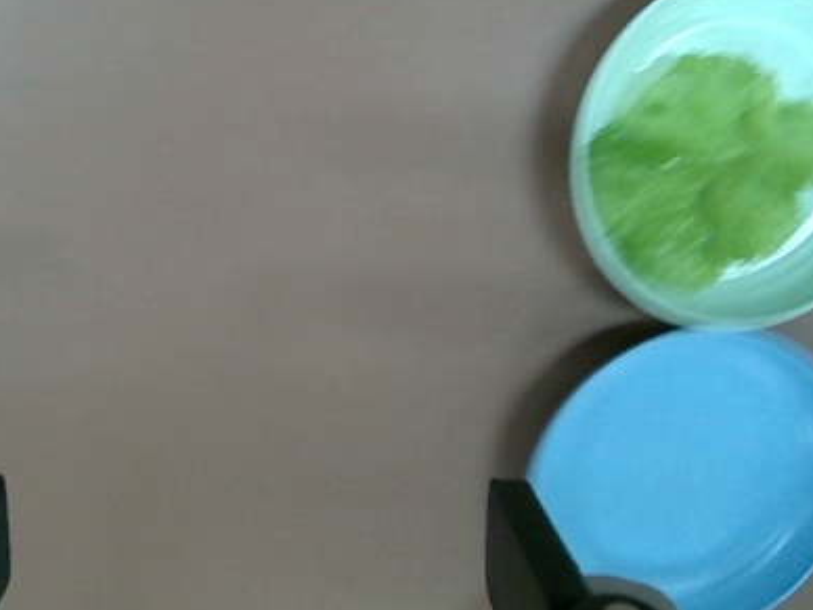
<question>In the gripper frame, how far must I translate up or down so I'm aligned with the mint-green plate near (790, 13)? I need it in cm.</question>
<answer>Up by 14.7 cm</answer>
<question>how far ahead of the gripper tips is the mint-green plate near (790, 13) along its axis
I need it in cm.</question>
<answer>28.4 cm</answer>
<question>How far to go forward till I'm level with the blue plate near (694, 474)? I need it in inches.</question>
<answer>12.1 in</answer>
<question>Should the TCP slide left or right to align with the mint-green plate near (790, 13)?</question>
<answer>Right</answer>
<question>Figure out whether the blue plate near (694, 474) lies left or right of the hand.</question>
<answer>Right</answer>
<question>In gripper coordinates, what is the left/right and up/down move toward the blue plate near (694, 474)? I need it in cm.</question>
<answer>Right by 24.6 cm and down by 11.9 cm</answer>
